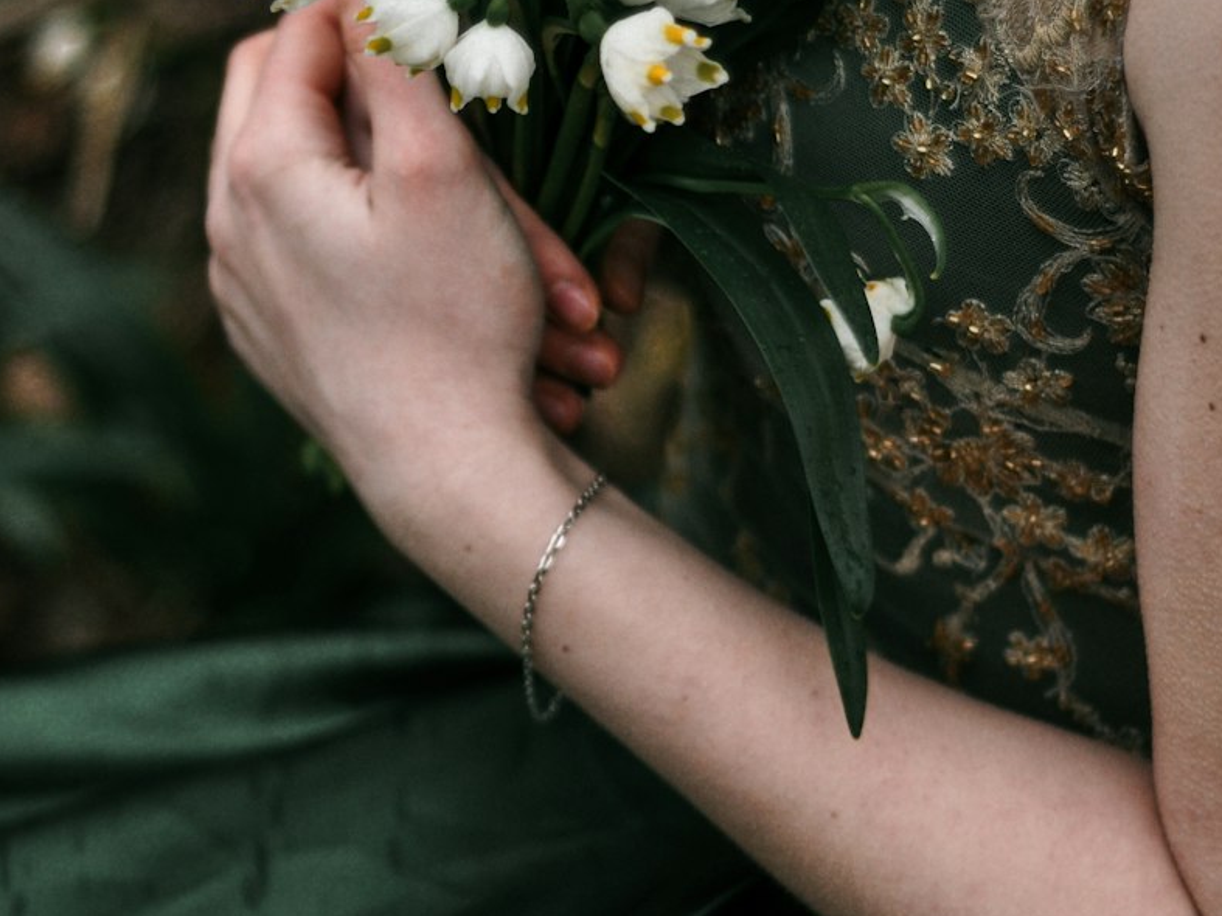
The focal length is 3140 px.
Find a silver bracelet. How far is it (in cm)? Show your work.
Pixel: (534, 604)
Opposite edges: (528, 711), (595, 474)
Span in pixels = sqrt((595 - 528)**2 + (711 - 474)**2) = 246 px
True span ~ 4.9 cm
Distance from the camera = focal length * true span / span in pixels = 3140 * 4.9 / 246 = 62.5 cm
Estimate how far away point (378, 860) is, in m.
0.667
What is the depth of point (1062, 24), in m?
0.550
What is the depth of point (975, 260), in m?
0.585
